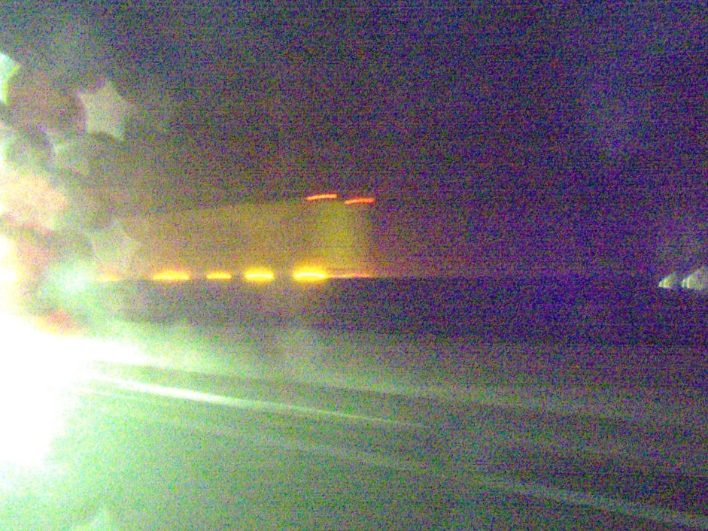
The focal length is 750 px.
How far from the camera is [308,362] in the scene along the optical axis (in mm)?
8488

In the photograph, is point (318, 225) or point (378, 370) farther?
point (318, 225)

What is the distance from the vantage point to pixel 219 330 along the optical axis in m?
9.51

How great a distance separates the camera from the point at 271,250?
102 feet

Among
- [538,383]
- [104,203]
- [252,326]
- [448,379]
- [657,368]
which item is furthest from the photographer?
[252,326]

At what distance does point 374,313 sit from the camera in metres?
9.02

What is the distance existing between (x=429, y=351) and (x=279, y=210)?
2398cm

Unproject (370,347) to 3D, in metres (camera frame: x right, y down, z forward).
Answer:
(0.16, 0.84, 7.97)

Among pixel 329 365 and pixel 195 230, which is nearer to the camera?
pixel 329 365

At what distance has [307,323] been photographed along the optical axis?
8972 millimetres

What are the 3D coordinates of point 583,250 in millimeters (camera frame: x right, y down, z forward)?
(10890, -699, 36304)

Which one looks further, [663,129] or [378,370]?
[663,129]

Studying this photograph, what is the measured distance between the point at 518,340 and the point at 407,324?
1.67m

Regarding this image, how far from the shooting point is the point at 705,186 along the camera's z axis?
111ft

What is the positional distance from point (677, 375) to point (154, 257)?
1304 inches

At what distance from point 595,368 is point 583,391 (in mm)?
210

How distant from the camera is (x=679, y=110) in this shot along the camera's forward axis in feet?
107

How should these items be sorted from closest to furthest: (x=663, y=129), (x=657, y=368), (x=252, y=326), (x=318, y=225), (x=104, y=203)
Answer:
(x=104, y=203), (x=657, y=368), (x=252, y=326), (x=318, y=225), (x=663, y=129)

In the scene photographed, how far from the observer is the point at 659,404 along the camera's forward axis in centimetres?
604

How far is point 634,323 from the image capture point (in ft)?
22.9

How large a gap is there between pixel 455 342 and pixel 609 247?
3072 centimetres

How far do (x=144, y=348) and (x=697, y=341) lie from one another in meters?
7.29

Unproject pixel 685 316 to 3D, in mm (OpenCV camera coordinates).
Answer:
(3002, 454, 6933)
